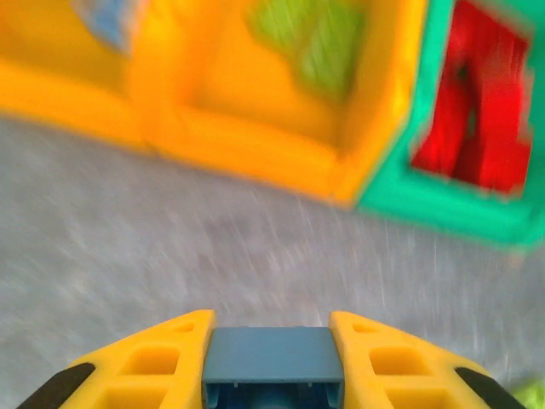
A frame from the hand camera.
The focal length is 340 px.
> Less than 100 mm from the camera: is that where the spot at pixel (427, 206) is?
no
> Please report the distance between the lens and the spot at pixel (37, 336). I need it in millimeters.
203 mm
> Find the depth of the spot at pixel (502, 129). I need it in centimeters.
21.0 cm
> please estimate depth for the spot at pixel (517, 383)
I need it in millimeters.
238 mm
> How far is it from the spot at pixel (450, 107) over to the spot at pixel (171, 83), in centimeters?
17.5 cm
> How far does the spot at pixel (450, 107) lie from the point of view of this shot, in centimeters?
21.8 cm
